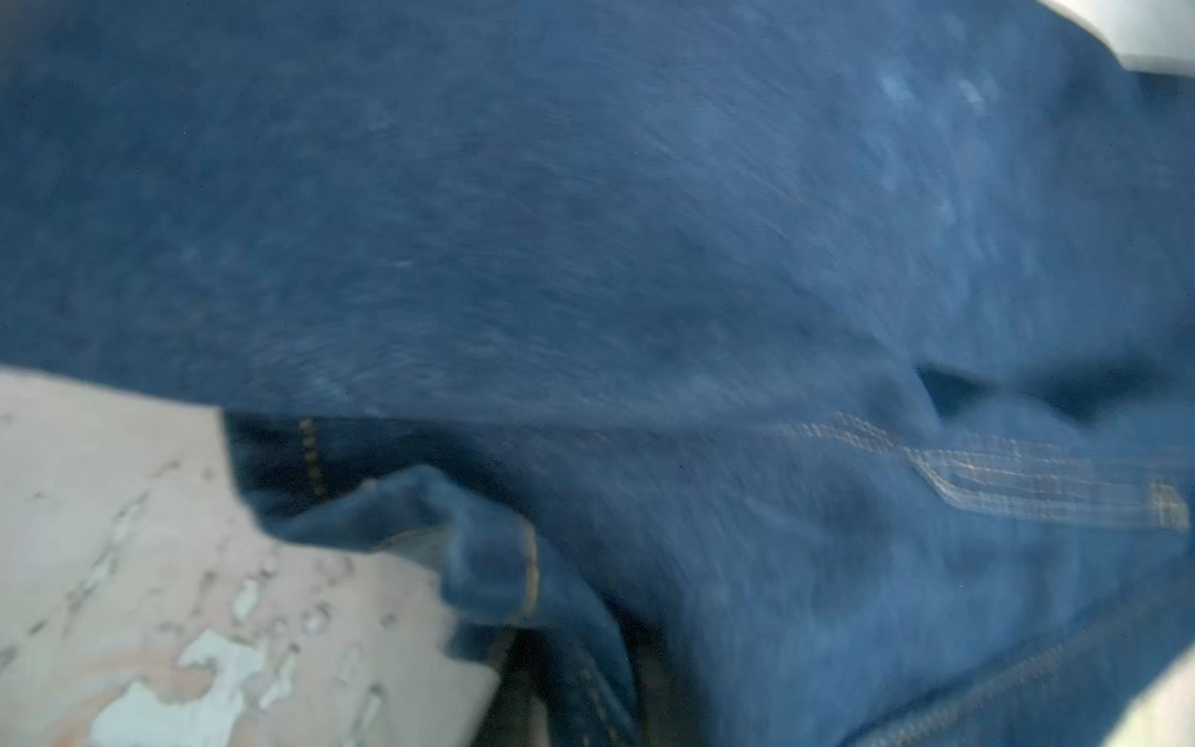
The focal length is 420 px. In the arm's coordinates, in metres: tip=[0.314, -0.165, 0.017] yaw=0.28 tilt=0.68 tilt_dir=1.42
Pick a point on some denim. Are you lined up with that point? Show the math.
Denim: at (749, 278)
Going straight down, the gripper lands at: (578, 648)
Offset right in the picture ≈ 0.042 m
Offset up in the picture ≈ 0.082 m
Picture right, in the arm's axes = (cos(yaw), sin(yaw)) = (cos(0.28), sin(0.28)) = (0.961, 0.276)
Picture up, in the arm's axes = (-sin(yaw), cos(yaw)) = (-0.276, 0.961)
Move = offset right * picture right + offset up * picture up = 0.042 * (0.961, 0.276) + 0.082 * (-0.276, 0.961) = (0.018, 0.090) m
Target = tip + move = (0.314, -0.165) + (0.018, 0.090) = (0.332, -0.075) m
Length of the move = sqrt(0.018^2 + 0.090^2) = 0.092 m
Lined up (within 0.02 m)? 0.092 >= 0.02, so no
